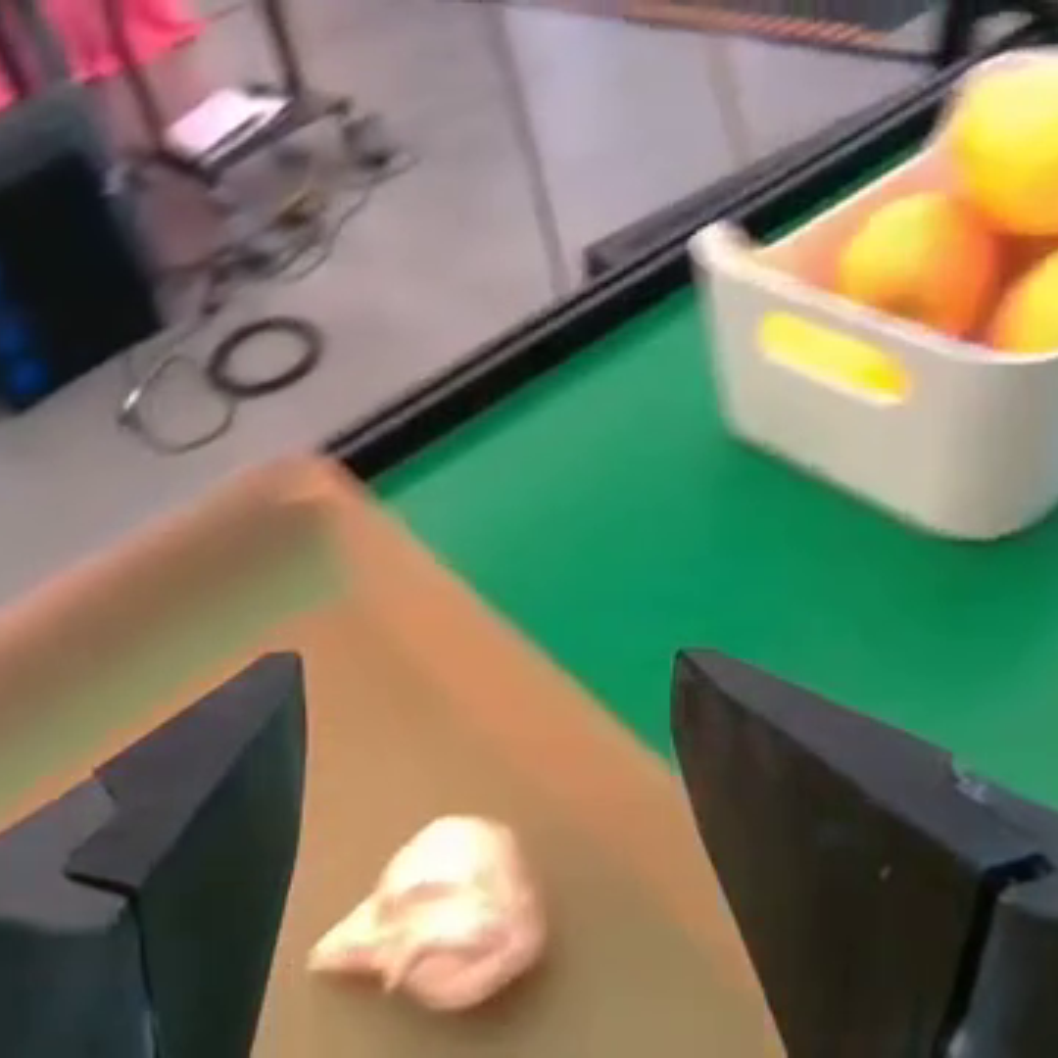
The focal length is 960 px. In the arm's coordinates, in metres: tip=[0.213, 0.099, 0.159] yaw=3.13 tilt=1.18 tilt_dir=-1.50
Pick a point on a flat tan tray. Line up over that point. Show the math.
Flat tan tray: pixel (418, 721)
Going straight down, the gripper lands: below the picture
Offset right in the picture ≈ -0.037 m
Offset up in the picture ≈ 0.129 m
Picture right, in the arm's axes = (cos(yaw), sin(yaw)) = (cos(3.13), sin(3.13)) = (-1.000, 0.012)
Picture up, in the arm's axes = (-sin(yaw), cos(yaw)) = (-0.012, -1.000)
Move = offset right × picture right + offset up × picture up = -0.037 × (-1.000, 0.012) + 0.129 × (-0.012, -1.000) = (0.035, -0.129) m
Target = tip + move = (0.213, 0.099) + (0.035, -0.129) = (0.248, -0.030) m
Distance to move = √(0.035² + (-0.129)²) = 0.134 m
Already lined up (within 0.02 m)? 0.134 ≥ 0.02, so no
